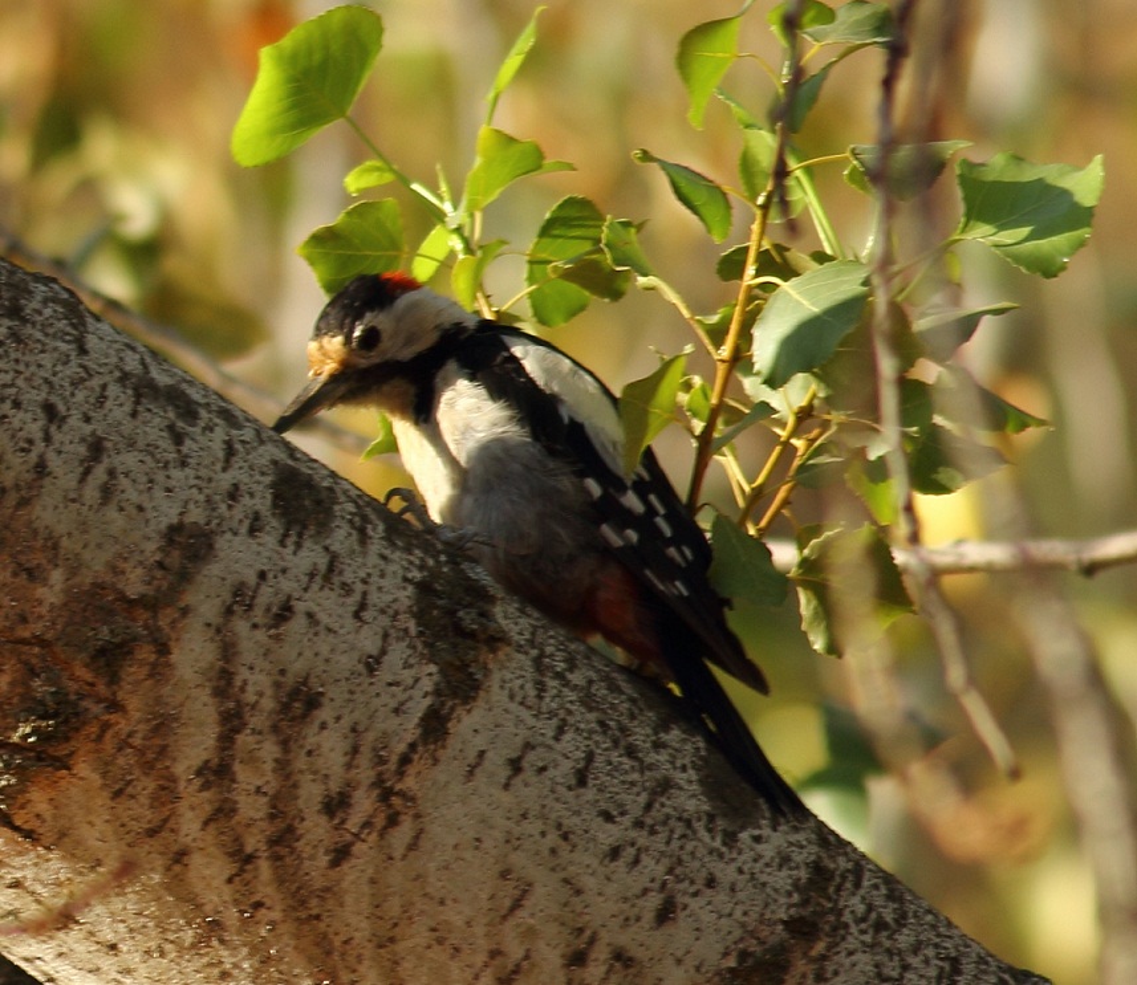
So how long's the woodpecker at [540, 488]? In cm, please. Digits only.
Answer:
24.0
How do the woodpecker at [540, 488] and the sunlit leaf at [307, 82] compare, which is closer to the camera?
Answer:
sunlit leaf
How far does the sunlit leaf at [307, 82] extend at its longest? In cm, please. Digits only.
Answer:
5.9
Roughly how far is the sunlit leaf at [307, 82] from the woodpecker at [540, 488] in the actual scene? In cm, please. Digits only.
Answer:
18.7
